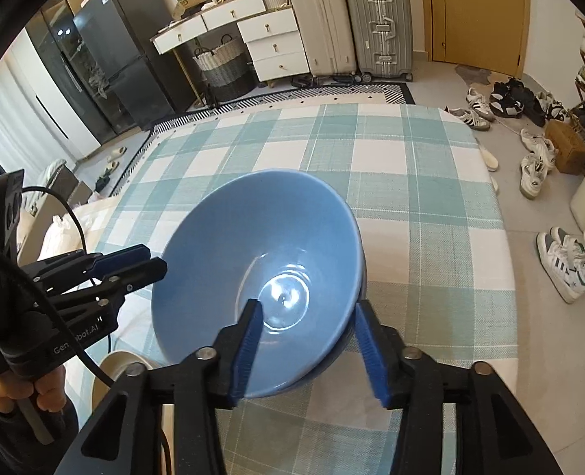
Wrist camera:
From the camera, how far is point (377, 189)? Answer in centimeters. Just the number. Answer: 32.1
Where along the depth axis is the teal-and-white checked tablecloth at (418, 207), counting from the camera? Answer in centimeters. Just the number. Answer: 29.0
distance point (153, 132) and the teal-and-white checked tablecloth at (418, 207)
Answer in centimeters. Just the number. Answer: 244.3
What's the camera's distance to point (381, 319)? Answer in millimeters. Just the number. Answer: 235
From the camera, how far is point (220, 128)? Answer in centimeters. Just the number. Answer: 52.7
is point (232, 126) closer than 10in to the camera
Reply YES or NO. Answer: NO
